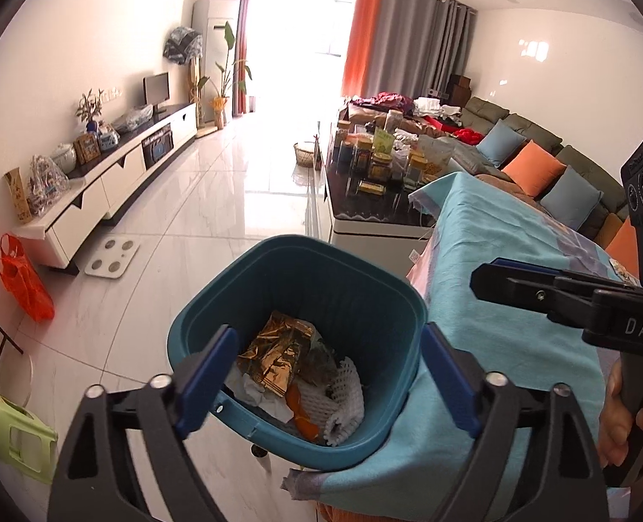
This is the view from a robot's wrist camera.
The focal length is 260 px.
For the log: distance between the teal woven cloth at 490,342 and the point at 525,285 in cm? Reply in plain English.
Estimated: 8.6 centimetres.

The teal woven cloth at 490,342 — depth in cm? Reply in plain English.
15.1 centimetres.

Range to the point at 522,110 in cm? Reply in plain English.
About 173.7 centimetres from the camera.

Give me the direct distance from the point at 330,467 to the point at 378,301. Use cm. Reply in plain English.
roughly 17.1 centimetres

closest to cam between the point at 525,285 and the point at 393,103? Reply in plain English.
Should be the point at 525,285.

